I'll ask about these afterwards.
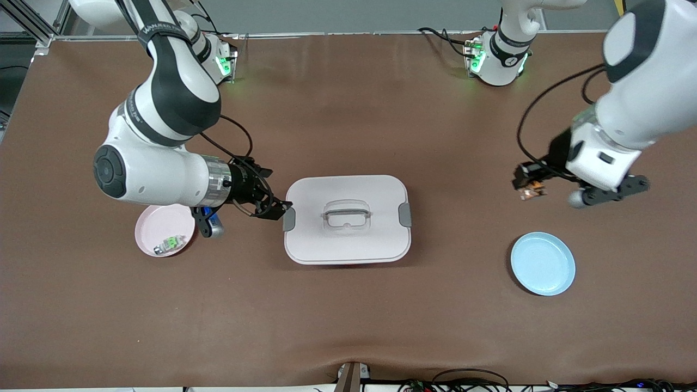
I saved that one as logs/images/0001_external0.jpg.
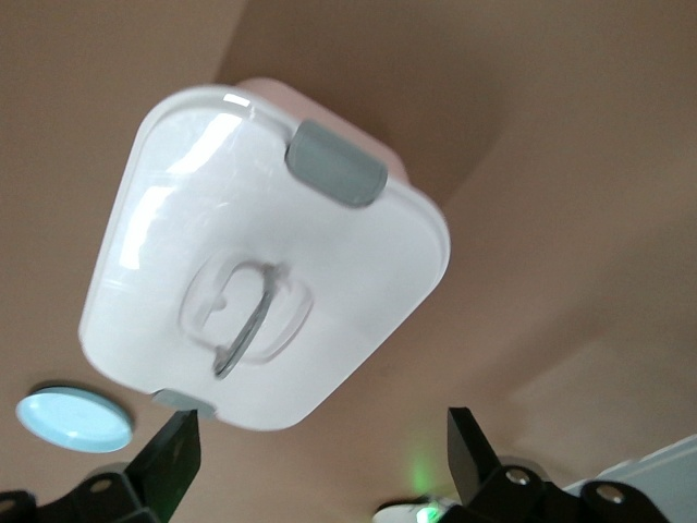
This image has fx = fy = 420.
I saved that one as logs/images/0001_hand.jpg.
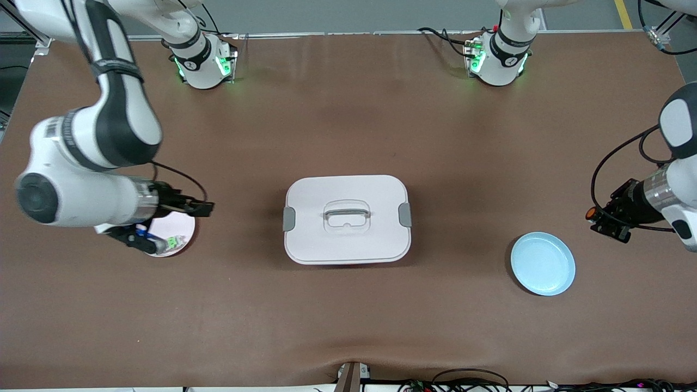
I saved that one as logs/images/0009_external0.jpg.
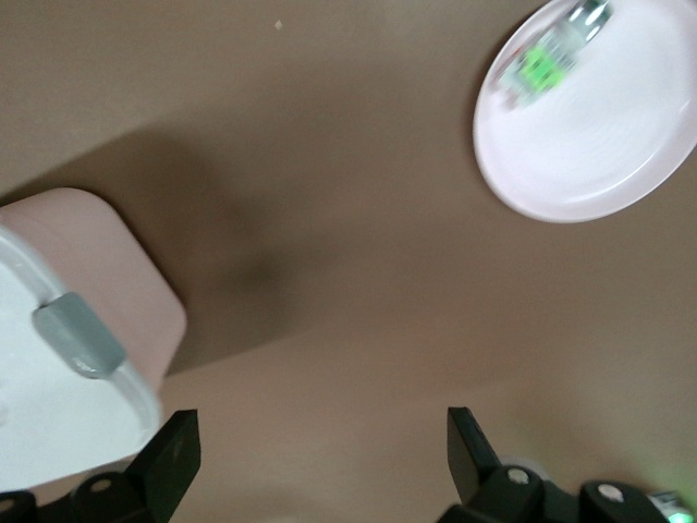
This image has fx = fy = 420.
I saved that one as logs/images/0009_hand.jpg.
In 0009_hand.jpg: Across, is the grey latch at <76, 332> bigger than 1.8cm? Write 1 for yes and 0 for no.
1
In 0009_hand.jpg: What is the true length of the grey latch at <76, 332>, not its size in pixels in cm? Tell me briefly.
About 6.5cm, I think.
